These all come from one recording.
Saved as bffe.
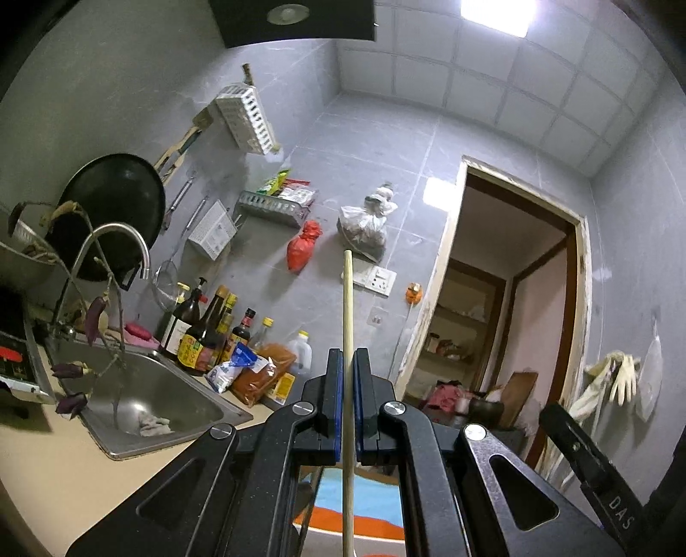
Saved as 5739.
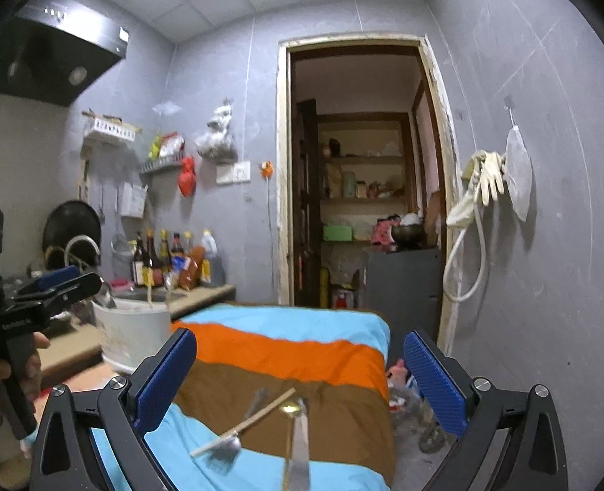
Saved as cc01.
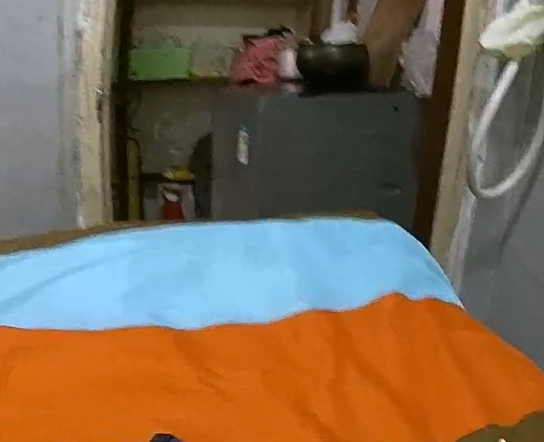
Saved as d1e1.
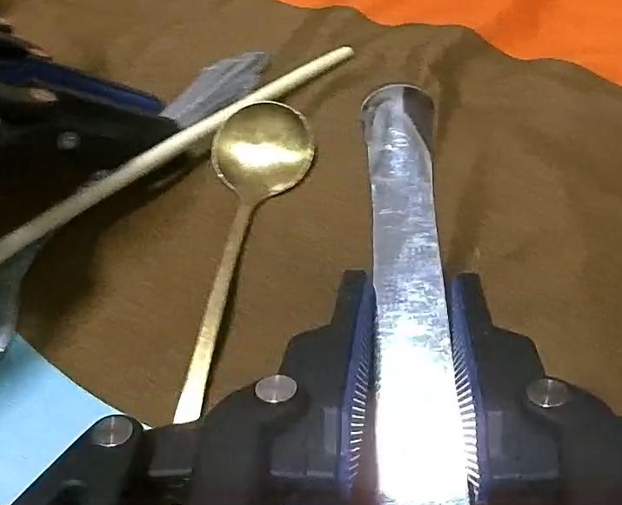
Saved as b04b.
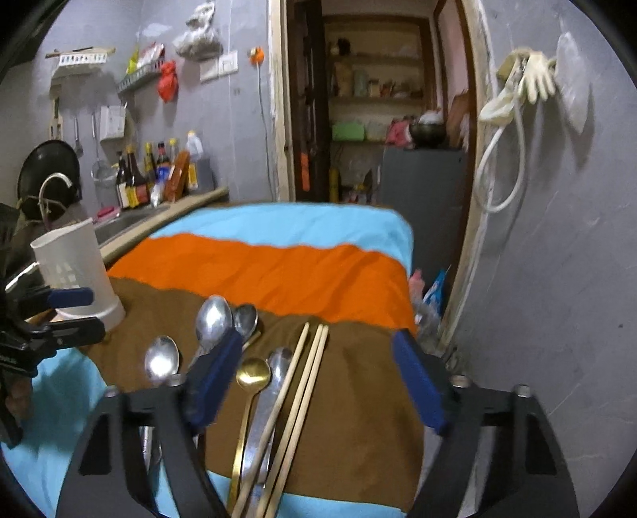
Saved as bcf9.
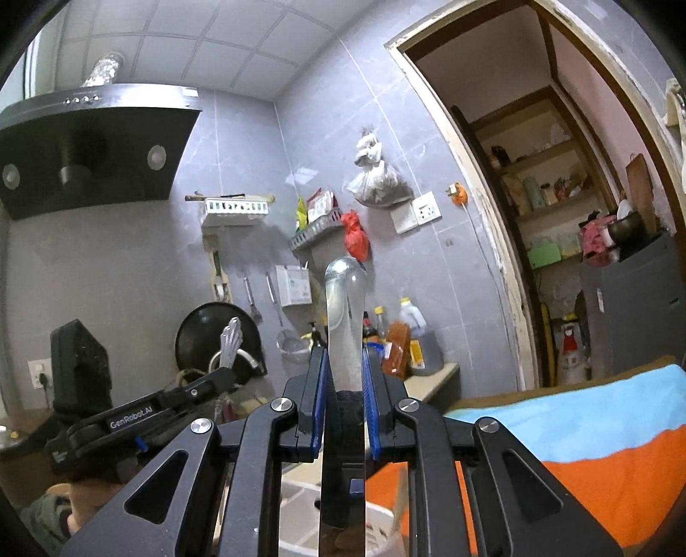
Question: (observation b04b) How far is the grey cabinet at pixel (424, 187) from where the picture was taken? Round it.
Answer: I'd estimate 42 inches.

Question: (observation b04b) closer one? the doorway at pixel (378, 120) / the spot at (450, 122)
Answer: the spot at (450, 122)

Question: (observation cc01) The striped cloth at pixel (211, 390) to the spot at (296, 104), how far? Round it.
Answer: I get 39 inches.

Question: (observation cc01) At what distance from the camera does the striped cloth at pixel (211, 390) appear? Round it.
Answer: Its depth is about 10 inches.

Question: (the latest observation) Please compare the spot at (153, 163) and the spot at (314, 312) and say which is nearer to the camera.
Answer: That's the spot at (153, 163).

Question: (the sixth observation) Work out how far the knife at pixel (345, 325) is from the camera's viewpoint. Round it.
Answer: 5 inches or so.

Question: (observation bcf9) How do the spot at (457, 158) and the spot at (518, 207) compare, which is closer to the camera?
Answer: The spot at (457, 158) is the nearer one.

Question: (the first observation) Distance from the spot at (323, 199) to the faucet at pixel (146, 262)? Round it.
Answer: Roughly 29 inches.

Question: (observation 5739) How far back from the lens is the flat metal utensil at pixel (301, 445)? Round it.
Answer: 9 inches.

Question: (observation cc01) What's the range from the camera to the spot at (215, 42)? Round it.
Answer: That's 79 inches.

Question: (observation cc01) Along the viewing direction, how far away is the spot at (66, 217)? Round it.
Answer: Approximately 30 inches.

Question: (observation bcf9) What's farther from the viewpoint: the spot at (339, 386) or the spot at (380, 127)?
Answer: That would be the spot at (380, 127).

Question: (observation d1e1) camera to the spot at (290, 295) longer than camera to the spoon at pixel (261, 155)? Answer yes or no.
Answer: no

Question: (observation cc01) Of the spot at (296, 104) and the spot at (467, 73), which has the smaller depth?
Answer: That's the spot at (467, 73).

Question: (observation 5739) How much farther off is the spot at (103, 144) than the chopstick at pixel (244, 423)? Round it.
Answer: That's about 23 inches.

